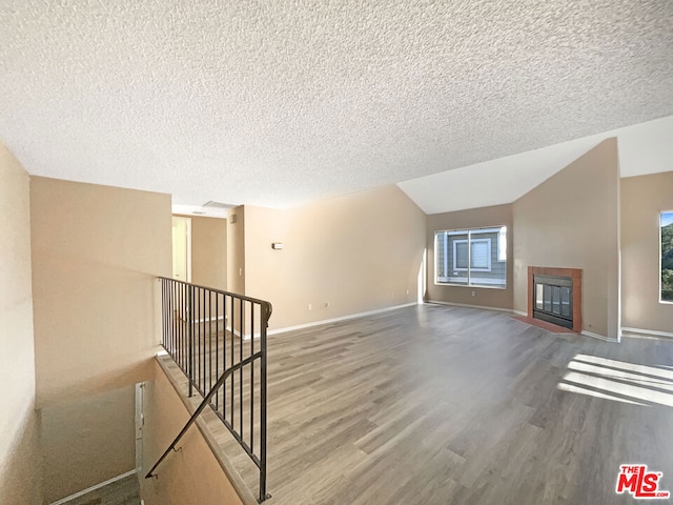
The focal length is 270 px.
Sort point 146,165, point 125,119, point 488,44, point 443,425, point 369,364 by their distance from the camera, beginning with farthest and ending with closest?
point 369,364 → point 146,165 → point 443,425 → point 125,119 → point 488,44

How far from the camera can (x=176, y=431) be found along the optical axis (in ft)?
9.55

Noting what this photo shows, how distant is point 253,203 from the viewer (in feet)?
15.2

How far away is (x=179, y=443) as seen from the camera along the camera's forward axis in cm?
264

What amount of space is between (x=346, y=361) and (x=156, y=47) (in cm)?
361

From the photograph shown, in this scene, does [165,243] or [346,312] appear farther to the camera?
[346,312]

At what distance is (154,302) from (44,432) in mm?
2051

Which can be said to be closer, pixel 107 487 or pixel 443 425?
pixel 443 425

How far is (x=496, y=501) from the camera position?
1.57 m

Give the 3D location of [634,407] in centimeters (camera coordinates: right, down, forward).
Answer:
(286, 149, 255)

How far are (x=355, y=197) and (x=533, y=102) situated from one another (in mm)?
5063

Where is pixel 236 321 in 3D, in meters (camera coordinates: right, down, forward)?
(-1.99, 1.37, 5.26)

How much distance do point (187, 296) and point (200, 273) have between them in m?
4.10

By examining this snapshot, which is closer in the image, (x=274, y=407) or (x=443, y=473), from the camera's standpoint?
(x=443, y=473)

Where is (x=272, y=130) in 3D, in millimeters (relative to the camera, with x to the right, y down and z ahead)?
(-457, -873, 1905)

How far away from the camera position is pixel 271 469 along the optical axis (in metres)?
1.78

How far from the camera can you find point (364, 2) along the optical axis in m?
0.93

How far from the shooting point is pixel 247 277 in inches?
187

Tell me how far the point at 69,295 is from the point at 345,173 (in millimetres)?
3693

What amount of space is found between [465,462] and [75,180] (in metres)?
4.95

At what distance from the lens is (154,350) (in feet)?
12.5

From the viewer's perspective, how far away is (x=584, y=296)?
16.7ft

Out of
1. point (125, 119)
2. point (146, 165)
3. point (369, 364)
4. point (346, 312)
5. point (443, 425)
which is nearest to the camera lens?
point (125, 119)
